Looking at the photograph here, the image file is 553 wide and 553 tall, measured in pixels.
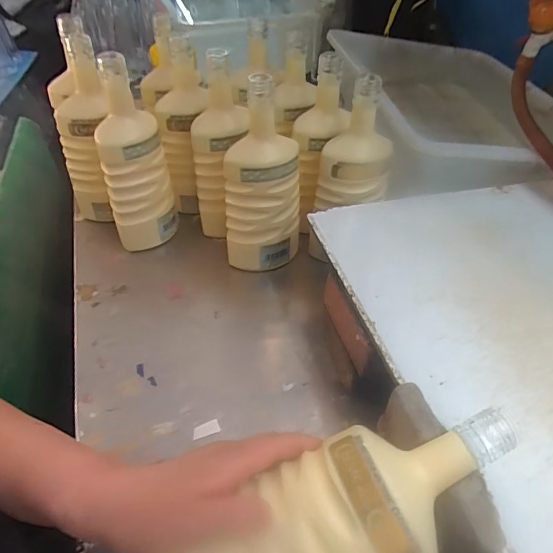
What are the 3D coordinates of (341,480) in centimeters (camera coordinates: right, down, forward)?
(4.2, 13.1, 27.3)

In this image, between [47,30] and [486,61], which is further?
[47,30]

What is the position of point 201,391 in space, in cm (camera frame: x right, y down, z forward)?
(-8.3, 12.8, 48.8)

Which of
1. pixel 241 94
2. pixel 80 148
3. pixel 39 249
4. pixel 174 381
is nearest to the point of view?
pixel 174 381

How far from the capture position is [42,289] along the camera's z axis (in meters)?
0.69

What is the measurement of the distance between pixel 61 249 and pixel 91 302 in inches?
10.41

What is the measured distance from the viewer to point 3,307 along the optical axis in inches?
24.83

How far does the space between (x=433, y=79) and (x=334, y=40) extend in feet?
0.82

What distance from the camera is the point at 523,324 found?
41.6cm

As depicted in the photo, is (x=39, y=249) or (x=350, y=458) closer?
(x=350, y=458)

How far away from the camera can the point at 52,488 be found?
29.3 centimetres

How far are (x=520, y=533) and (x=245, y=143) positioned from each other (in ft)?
1.50

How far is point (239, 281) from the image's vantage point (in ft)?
2.06

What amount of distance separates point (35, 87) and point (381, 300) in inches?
51.56

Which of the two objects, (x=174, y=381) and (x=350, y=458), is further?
(x=174, y=381)

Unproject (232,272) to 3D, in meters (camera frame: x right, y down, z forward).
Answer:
(-0.063, -0.006, 0.634)

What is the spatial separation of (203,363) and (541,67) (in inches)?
35.06

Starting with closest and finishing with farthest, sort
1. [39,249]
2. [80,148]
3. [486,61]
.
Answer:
[80,148]
[39,249]
[486,61]

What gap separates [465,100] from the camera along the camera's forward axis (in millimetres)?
844

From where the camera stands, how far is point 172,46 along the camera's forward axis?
1.812 ft

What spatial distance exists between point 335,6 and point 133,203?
2.009 feet

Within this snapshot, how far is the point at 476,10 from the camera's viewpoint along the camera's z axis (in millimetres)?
991

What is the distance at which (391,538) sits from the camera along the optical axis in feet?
0.82
